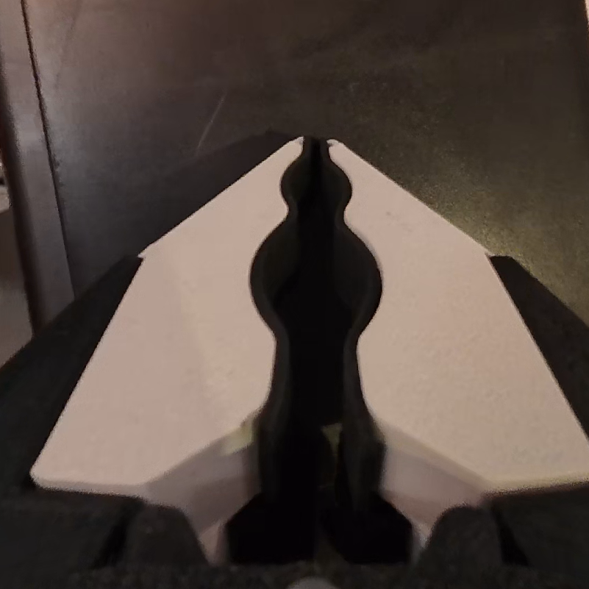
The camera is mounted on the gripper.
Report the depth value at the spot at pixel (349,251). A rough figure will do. Roughly 4 in.
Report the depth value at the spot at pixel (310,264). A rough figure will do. Roughly 6 in.
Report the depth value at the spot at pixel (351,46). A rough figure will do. Roughly 6 in.
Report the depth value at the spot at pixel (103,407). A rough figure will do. Roughly 3 in.
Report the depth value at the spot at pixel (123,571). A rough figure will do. Roughly 2 in.
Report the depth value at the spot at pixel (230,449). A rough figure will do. Roughly 3 in.
